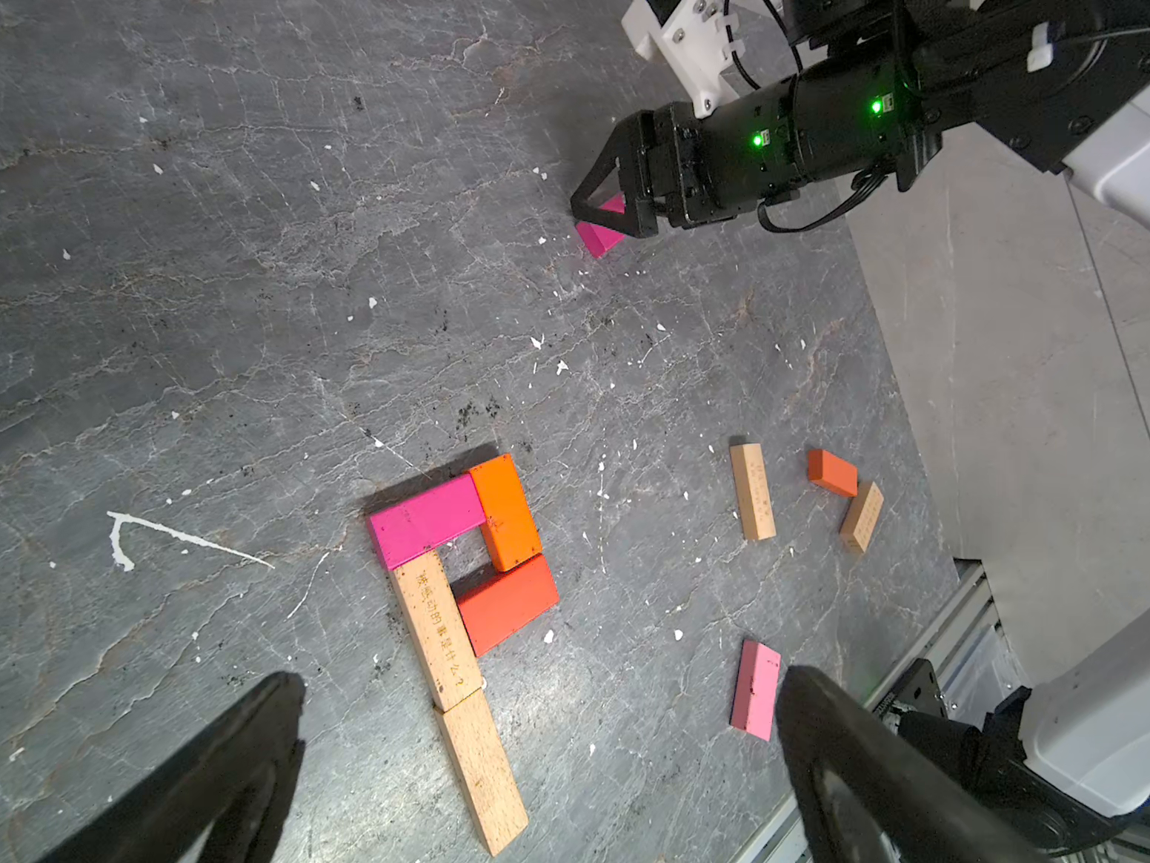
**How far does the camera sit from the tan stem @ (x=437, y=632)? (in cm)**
around 26.4 cm

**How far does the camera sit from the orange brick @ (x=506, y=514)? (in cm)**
around 29.6 cm

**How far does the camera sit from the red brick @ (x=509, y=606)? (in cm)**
around 28.7 cm

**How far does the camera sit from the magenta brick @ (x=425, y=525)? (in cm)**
around 26.9 cm

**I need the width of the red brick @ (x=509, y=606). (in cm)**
around 3.4 cm

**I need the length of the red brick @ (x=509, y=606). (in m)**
around 0.058 m

